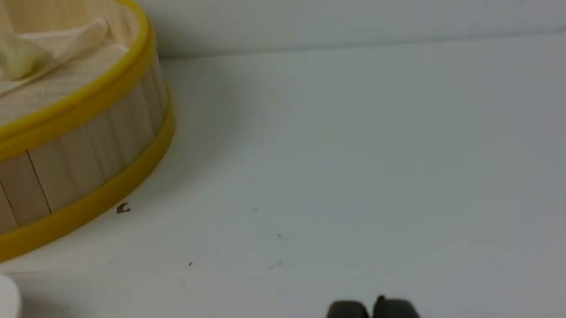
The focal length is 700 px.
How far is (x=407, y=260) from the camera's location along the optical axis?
34.0 cm

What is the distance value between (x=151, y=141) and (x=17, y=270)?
107 millimetres

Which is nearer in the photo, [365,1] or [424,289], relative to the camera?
[424,289]

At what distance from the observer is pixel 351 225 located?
37.0 cm

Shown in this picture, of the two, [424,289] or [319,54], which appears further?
[319,54]

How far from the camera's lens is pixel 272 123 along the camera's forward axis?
475 mm

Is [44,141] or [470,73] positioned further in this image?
[470,73]

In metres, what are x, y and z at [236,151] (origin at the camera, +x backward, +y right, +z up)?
(-0.451, -0.029, 0.005)

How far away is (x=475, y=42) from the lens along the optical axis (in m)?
0.532

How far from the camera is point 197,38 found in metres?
0.575

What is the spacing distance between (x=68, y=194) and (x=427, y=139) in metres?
0.209

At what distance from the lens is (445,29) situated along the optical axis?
1.792 feet

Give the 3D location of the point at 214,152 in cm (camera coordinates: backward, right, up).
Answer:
(-45.3, -4.3, 0.4)

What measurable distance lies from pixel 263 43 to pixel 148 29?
0.143m

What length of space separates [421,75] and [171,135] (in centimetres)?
18.0

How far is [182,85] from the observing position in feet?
1.781

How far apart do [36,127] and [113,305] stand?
9.8cm

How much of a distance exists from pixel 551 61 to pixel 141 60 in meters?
0.281

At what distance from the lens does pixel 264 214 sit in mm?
391

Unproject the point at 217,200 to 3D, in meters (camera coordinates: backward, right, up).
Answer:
(-0.408, -0.037, -0.024)

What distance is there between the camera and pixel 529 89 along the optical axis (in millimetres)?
461
